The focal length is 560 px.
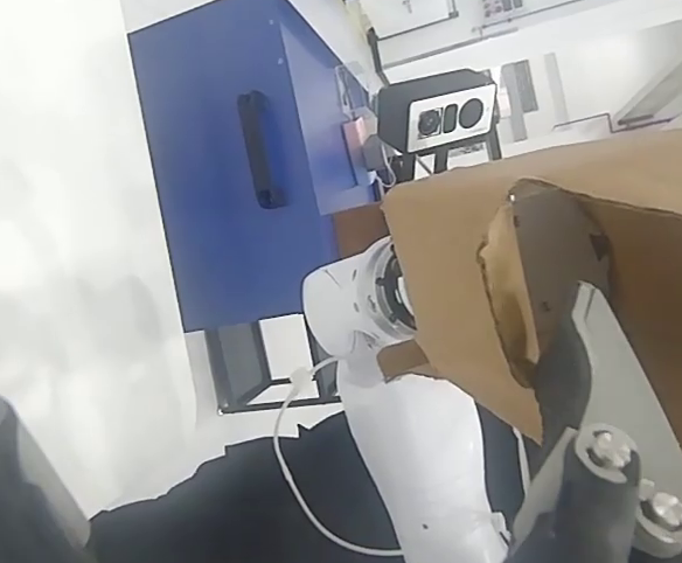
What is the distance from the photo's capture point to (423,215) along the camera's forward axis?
19.8 cm

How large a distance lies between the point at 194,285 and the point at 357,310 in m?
0.315

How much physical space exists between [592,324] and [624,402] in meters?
0.021

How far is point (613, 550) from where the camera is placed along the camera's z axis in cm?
7.2

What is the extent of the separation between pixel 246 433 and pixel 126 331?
174.4 cm

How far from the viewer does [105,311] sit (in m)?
0.491

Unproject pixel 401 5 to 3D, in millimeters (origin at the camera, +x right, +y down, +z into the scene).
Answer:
(641, -2928, 5898)

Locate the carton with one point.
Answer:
(677, 230)

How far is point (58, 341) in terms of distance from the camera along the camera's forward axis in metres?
0.429

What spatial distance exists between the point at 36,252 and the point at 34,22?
21.0 cm

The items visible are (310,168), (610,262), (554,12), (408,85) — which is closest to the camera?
(610,262)

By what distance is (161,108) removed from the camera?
67.0 cm

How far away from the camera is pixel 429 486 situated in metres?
0.439

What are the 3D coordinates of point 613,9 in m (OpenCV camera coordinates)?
(2.678, -2.663, 5.546)

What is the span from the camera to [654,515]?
81 mm

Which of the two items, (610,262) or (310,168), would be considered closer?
(610,262)

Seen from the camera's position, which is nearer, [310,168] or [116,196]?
[116,196]

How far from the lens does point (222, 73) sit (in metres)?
0.667
